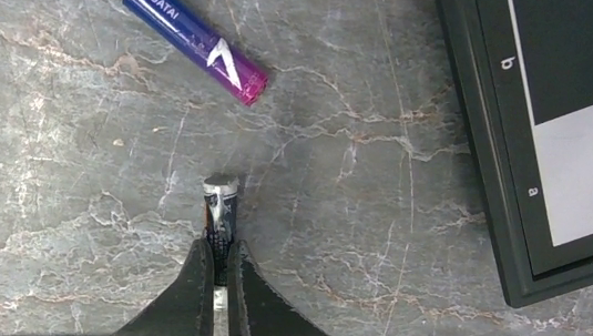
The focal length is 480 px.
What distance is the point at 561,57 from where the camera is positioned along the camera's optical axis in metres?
0.13

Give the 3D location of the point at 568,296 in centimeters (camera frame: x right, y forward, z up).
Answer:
(9.1, 17.4, -4.4)

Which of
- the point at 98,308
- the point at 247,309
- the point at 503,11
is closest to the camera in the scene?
the point at 247,309

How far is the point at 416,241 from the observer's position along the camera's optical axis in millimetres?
160

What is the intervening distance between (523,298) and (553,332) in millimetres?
46

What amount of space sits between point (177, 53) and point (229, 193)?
0.04m

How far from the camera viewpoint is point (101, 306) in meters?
0.15

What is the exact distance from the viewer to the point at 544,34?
0.12m

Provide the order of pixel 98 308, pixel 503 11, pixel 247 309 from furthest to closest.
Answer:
pixel 98 308 → pixel 503 11 → pixel 247 309

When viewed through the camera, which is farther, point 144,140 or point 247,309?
point 144,140

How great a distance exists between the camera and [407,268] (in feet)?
0.53

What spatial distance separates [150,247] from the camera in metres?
0.15

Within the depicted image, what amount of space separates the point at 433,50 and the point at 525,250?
0.06 metres

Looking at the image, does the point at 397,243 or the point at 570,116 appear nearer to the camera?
the point at 570,116

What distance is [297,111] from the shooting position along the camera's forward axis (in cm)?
14.3

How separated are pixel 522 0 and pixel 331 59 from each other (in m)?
0.05

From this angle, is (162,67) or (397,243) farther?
(397,243)

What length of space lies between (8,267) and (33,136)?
4.6 centimetres

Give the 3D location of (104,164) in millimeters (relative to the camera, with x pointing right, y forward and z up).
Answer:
(-58, 138, 1)

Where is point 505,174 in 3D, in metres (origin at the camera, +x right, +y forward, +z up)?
(0.054, 0.134, -0.002)

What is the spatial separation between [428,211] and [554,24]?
0.199 feet

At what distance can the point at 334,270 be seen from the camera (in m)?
0.16

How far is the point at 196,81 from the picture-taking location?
13.6 centimetres
